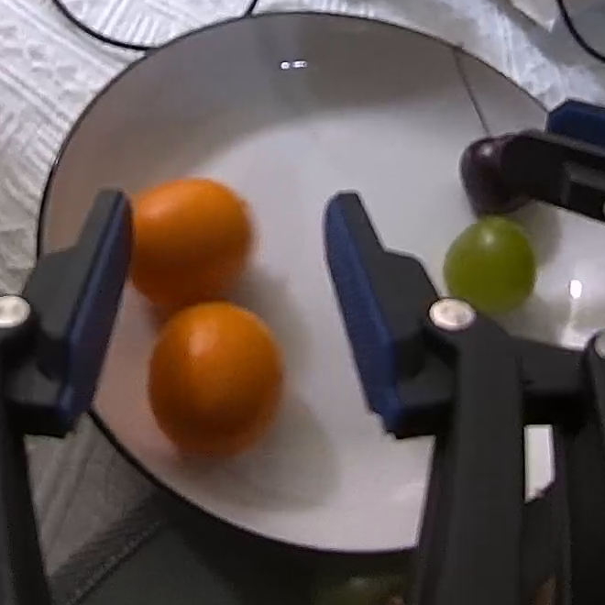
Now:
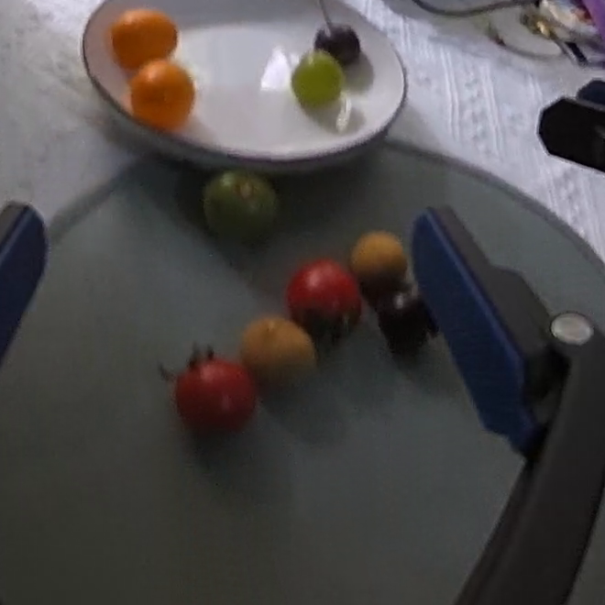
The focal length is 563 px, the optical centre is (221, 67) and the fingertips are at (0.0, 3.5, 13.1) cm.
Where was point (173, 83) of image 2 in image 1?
[243, 379]
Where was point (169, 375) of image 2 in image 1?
out of view
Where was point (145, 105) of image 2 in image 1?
[183, 429]
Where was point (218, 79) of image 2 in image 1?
[308, 238]
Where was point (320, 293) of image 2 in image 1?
out of view
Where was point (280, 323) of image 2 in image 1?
out of view
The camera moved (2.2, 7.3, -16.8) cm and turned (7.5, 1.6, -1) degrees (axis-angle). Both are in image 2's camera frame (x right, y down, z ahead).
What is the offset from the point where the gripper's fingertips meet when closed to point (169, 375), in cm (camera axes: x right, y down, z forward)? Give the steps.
Match in image 1: out of view, so can't triangulate
Depth ≈ 18.3 cm
Right of the camera ≈ -1.9 cm
Down from the camera ≈ 11.3 cm
From the fingertips = (right, down, depth) - fingertips = (-1.9, 11.3, 18.3) - (0.0, 3.5, 13.1) = (-1.9, 7.8, 5.2) cm
Would the fingertips close on that exact spot? no
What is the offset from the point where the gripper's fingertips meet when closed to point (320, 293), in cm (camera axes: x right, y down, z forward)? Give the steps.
Match in image 1: out of view, so can't triangulate
Depth ≈ 19.1 cm
Right of the camera ≈ 3.6 cm
Down from the camera ≈ 8.2 cm
From the fingertips = (right, down, depth) - fingertips = (3.6, 8.2, 19.1) - (0.0, 3.5, 13.1) = (3.6, 4.7, 6.0) cm
Would the fingertips close on that exact spot? no
